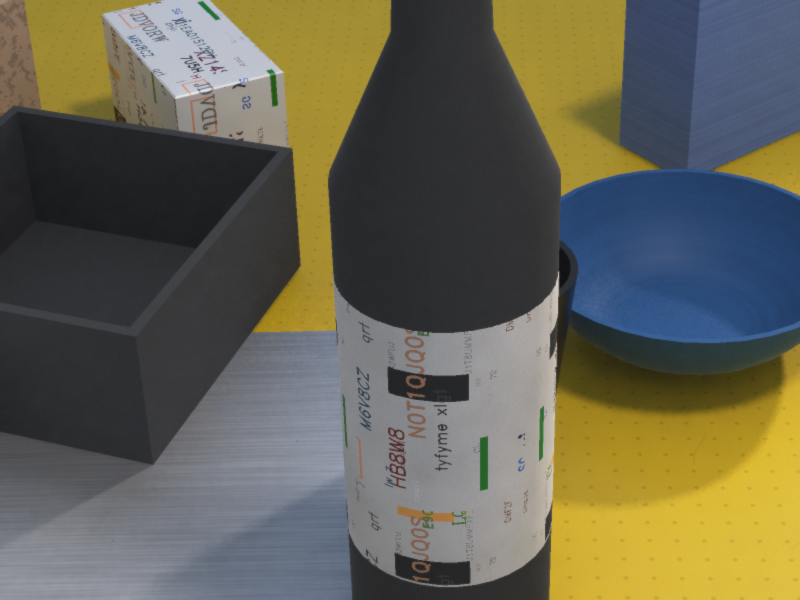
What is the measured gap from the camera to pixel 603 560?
68.5 cm

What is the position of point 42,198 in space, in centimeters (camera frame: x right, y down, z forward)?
(-18.5, -5.2, 89.4)

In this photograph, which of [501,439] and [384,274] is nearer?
[384,274]

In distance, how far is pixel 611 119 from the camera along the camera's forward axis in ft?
3.251

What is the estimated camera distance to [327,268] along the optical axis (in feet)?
2.849

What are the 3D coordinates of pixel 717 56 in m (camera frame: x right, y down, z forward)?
(0.165, -0.126, 0.897)

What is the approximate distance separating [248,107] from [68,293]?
0.137m

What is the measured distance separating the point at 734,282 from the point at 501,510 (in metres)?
0.282

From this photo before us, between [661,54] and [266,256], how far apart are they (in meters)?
0.244

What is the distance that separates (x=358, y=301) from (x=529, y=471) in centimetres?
9.1

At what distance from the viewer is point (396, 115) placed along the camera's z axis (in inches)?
20.87

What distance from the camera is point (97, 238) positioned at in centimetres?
88.7

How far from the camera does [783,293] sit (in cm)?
81.8

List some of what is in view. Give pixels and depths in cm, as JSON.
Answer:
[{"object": "bin", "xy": [111, 259], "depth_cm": 87.0}]

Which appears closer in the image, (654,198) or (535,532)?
(535,532)

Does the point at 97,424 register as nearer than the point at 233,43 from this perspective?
Yes

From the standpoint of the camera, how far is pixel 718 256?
2.776 feet

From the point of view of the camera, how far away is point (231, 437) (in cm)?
75.2
